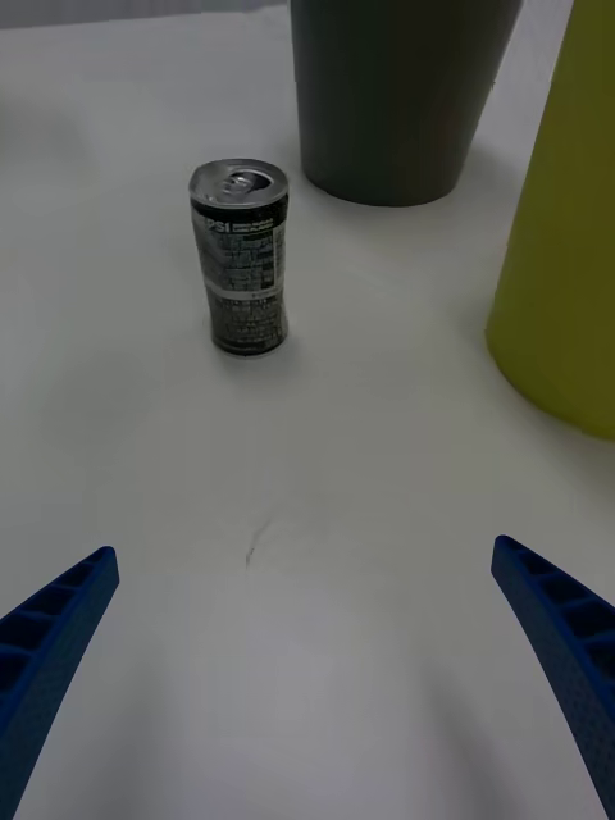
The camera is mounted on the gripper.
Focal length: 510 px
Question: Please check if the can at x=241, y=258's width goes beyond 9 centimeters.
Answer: no

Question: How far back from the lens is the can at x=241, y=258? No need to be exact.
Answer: 26 centimeters

